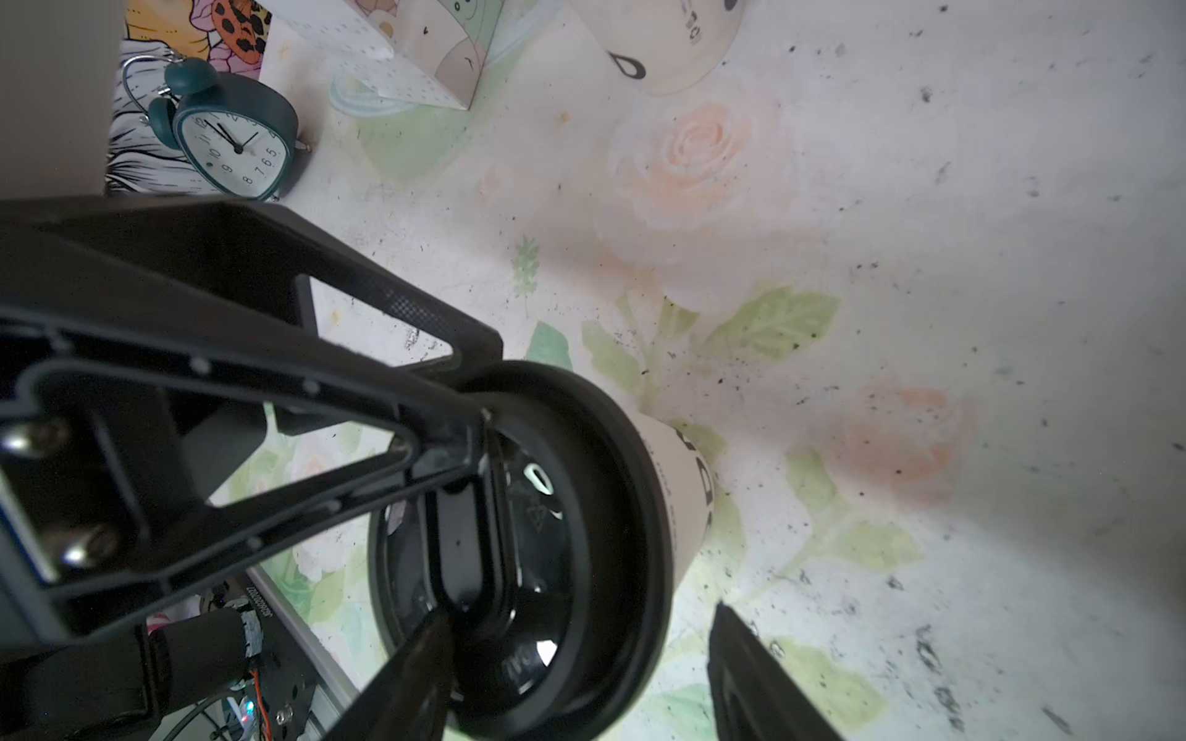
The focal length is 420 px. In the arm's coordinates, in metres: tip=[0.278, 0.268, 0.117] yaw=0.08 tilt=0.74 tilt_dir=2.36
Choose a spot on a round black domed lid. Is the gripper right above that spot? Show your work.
Round black domed lid: at (579, 512)
Where the gripper would land: (584, 624)
Offset right in the picture ≈ 0.003 m
Offset up in the picture ≈ 0.026 m
Picture right, in the arm's axes = (cos(yaw), sin(yaw)) = (cos(0.08), sin(0.08)) = (0.997, 0.080)
Picture up, in the arm's axes = (-sin(yaw), cos(yaw)) = (-0.080, 0.997)
Move = offset right × picture right + offset up × picture up = 0.003 × (0.997, 0.080) + 0.026 × (-0.080, 0.997) = (0.001, 0.026) m
Goal = tip + move = (0.278, 0.268) + (0.001, 0.026) = (0.279, 0.294) m
Distance to move = √(0.001² + 0.026²) = 0.026 m
Lined up (within 0.02 m)? 0.026 ≥ 0.02, so no
